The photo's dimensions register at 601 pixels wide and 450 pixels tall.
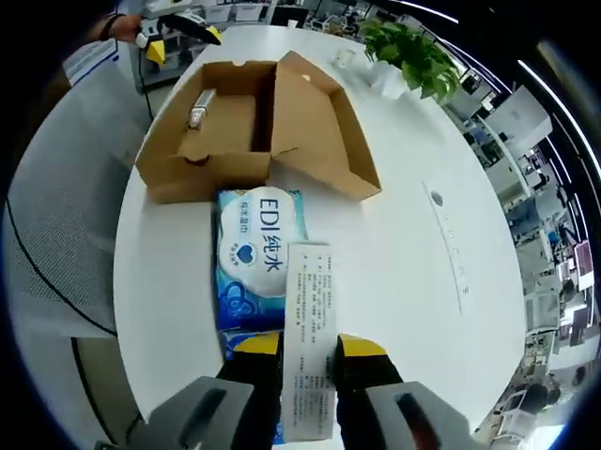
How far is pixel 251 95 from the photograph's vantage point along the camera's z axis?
32.7 cm

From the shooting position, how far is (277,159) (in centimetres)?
18.3

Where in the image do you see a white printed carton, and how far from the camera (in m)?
(309, 300), 0.100 m

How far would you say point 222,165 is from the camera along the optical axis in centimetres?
17.6

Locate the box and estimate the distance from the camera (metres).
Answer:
[254,121], 0.298 metres

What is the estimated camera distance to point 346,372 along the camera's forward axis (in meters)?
0.07

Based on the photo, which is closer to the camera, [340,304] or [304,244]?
[304,244]

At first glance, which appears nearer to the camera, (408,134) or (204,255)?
(204,255)

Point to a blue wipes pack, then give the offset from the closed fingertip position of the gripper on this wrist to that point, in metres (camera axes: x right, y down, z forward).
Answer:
(253, 262), offset (-0.058, -0.038, 0.032)

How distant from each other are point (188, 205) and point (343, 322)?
0.823 feet

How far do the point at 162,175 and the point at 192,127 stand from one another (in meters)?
0.17

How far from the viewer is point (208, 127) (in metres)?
0.27

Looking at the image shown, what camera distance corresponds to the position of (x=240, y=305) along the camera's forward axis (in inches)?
6.12

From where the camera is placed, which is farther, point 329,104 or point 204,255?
point 329,104

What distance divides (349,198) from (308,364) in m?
0.26

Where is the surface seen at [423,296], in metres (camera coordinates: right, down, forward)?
(0.186, 0.089, 0.276)

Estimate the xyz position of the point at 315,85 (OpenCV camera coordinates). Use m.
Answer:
(0.013, -0.342, 0.331)

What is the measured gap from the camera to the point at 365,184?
0.24 m

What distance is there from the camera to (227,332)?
0.16 metres

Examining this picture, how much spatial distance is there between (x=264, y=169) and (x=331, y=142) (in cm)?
14.6
